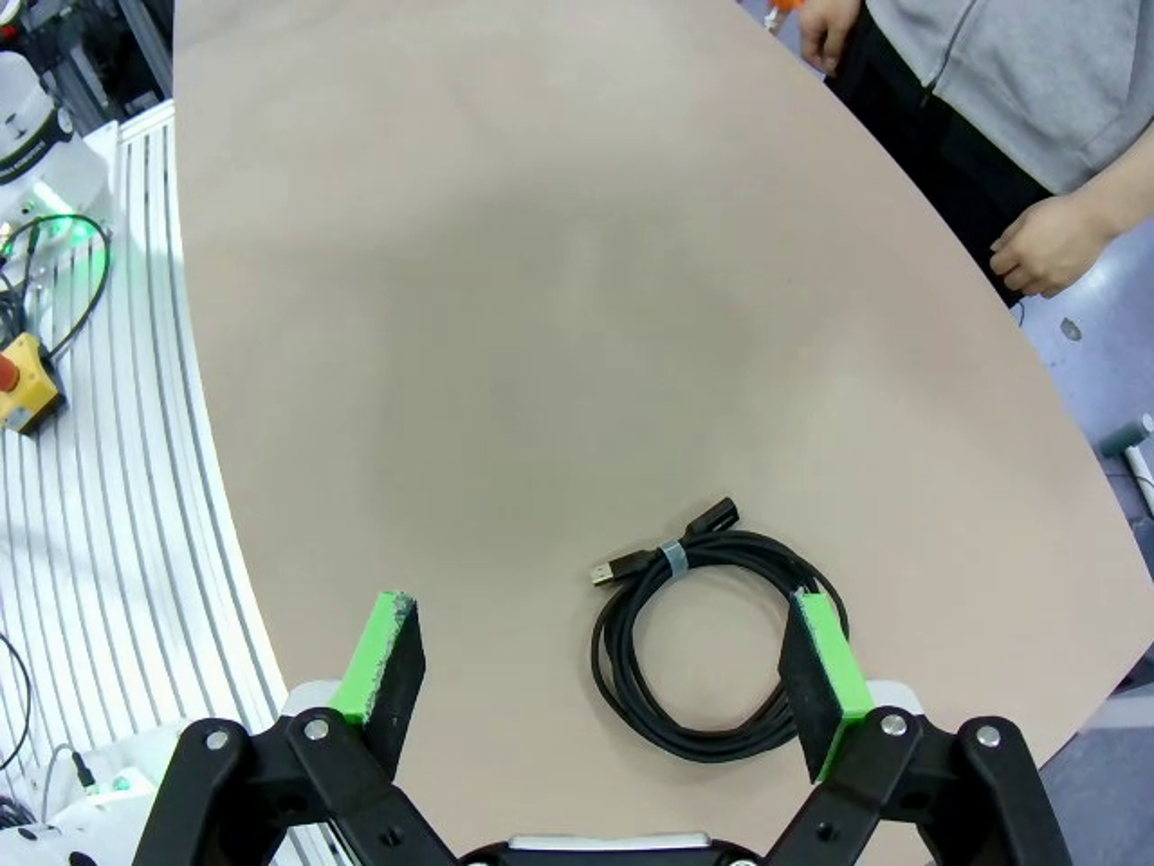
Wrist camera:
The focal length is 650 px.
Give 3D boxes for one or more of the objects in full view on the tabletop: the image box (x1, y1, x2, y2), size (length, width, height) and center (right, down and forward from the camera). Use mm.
coiled black USB cable: [591, 498, 849, 763], [142, 135, 19], [75, 113, 352] mm

